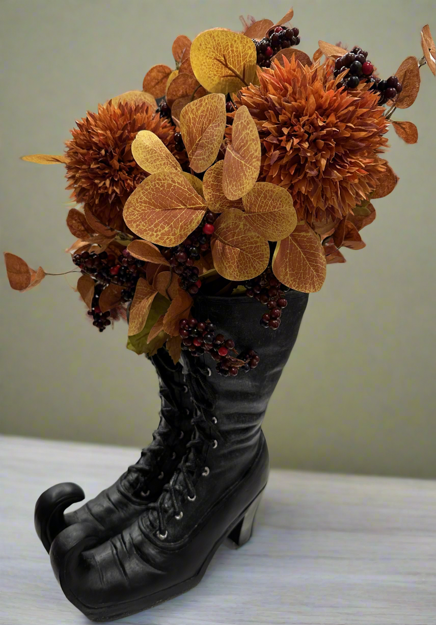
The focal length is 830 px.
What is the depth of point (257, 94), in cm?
48.0
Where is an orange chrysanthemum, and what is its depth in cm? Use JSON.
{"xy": [317, 137], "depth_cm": 46.4}
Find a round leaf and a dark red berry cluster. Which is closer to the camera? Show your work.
Round leaf: at (242, 156), depth: about 44.8 cm
Dark red berry cluster: at (191, 254), depth: about 51.1 cm
Comparison: 44.8 < 51.1
Closer: round leaf
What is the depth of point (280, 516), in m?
0.754
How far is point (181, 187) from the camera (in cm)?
47.5
